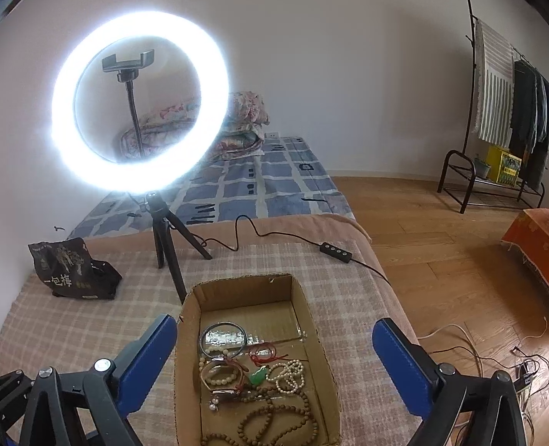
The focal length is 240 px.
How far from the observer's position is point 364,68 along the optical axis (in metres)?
1.27

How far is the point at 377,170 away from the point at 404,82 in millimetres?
746

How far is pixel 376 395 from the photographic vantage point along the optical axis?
0.23 m

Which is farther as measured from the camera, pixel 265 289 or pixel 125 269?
pixel 125 269

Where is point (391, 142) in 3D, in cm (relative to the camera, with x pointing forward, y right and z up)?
(156.6, 87.9, 63.2)

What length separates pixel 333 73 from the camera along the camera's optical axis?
1.31 metres

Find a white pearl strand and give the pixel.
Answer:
[290, 376]

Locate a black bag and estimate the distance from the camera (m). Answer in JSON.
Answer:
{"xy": [75, 268], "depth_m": 0.348}

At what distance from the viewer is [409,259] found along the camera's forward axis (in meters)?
0.93

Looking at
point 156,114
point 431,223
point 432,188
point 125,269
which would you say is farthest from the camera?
point 432,188

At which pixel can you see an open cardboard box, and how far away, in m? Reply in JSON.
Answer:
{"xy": [317, 345], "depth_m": 0.258}

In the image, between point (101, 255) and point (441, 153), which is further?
point (441, 153)

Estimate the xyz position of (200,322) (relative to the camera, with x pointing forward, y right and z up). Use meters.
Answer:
(0.342, -0.120, -0.156)

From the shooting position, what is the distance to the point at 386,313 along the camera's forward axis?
1.114 ft

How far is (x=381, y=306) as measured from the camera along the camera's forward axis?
0.35 meters

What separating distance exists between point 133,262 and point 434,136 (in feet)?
6.83

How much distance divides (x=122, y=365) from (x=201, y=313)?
319mm

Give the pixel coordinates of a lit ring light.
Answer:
(140,107)

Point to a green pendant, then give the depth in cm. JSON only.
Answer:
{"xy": [258, 377], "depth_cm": 26.2}

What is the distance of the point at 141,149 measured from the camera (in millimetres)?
288

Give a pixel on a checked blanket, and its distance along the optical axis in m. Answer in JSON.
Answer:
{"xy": [79, 326], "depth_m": 0.316}

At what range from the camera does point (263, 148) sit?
1277 mm

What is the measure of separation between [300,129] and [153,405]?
63.78 inches
